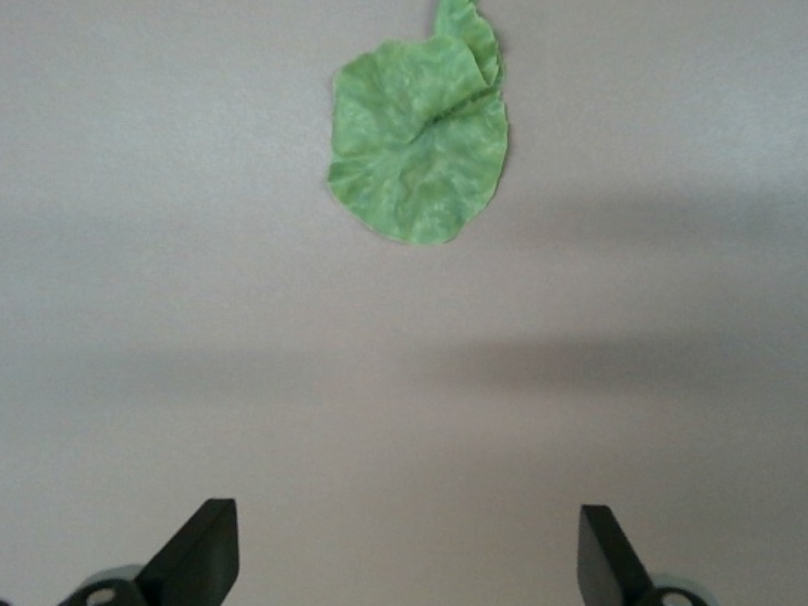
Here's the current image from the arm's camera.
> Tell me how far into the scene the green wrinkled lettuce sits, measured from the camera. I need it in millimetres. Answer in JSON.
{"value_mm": 329}
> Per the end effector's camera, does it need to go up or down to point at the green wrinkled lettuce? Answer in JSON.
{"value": "up"}
